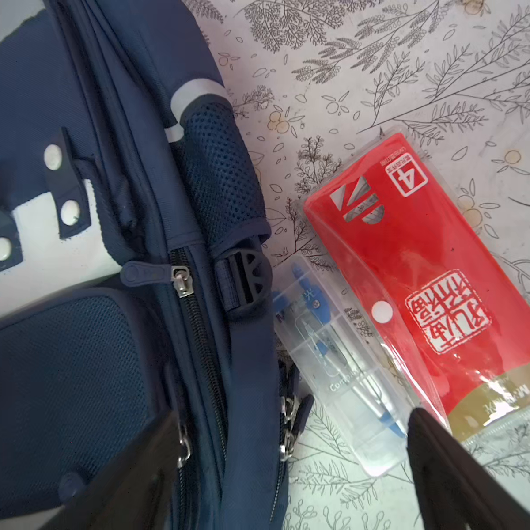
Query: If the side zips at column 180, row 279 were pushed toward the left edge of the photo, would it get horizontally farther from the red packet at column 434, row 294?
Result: Yes.
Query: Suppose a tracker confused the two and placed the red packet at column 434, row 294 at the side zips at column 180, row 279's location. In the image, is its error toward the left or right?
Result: Left.
